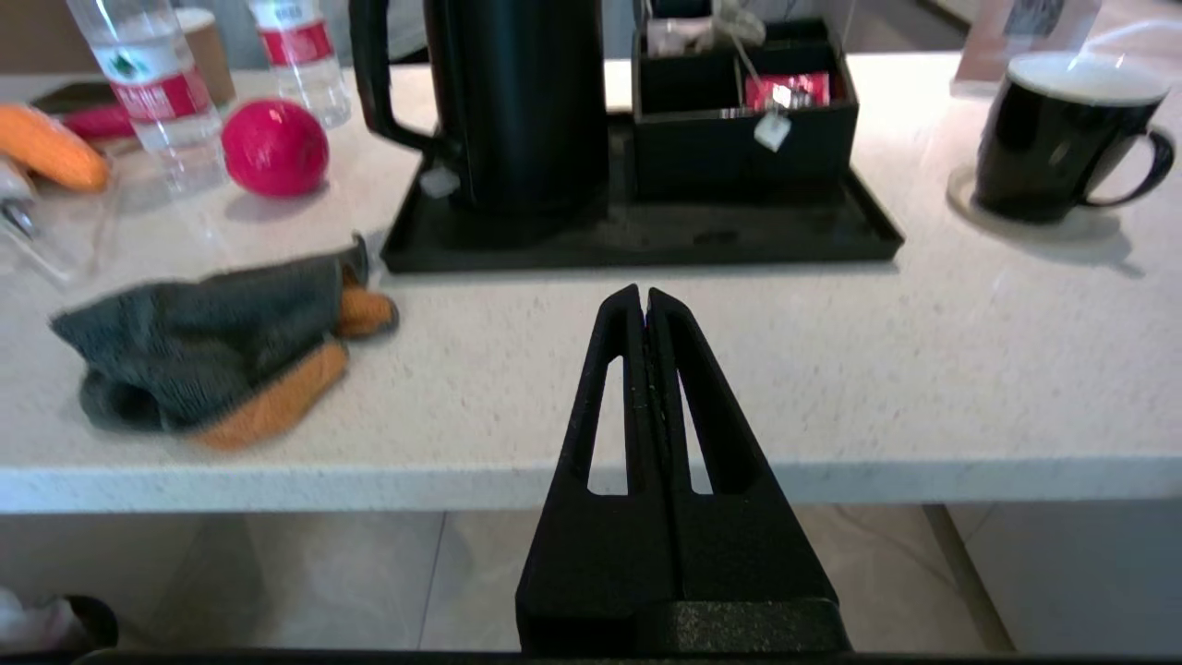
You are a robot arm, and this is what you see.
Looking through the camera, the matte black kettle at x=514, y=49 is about 38.7 cm away.
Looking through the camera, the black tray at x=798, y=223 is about 43.3 cm away.
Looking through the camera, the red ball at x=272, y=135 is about 45.6 cm away.
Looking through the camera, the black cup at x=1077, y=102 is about 38.7 cm away.
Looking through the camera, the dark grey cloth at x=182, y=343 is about 32.0 cm away.
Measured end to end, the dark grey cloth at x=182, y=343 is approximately 14.4 cm.
